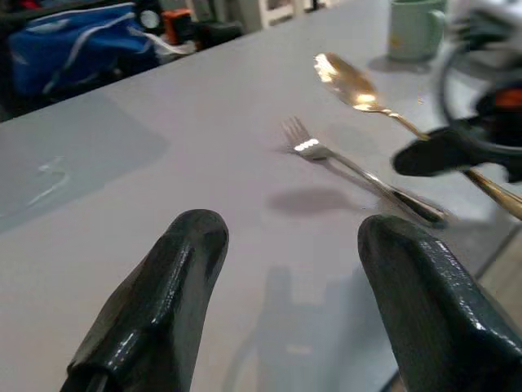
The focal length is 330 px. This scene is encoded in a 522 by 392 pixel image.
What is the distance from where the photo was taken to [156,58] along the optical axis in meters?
0.804

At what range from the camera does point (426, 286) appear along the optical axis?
0.214 feet

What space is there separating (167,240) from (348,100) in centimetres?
23.6

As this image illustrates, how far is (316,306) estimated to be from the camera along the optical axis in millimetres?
204

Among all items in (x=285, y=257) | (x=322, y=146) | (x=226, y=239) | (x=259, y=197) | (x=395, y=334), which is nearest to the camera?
(x=395, y=334)

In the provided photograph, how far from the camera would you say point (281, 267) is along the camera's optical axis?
0.231m

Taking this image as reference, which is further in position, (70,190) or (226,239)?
(70,190)

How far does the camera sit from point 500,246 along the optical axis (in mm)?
221

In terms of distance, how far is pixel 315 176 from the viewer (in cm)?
30.7

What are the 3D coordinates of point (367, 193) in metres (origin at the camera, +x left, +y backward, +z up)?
(-0.086, -0.278, 0.003)

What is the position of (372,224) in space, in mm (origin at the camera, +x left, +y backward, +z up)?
(-31, -97, -8)

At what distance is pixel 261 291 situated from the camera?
0.219 m

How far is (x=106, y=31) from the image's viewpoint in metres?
0.699

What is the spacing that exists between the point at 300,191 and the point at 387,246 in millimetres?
210

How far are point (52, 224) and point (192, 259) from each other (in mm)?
305

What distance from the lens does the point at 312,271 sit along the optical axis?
22.5cm

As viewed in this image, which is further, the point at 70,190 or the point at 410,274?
the point at 70,190

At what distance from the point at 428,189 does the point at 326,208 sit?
0.084 metres

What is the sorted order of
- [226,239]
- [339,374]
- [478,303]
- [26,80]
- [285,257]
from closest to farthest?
[478,303] < [226,239] < [339,374] < [285,257] < [26,80]

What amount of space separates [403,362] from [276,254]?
0.546 feet

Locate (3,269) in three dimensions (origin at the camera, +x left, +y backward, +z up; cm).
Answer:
(22.0, -27.6, -6.0)

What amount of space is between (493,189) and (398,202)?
6.3 centimetres

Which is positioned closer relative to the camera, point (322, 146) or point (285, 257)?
point (285, 257)
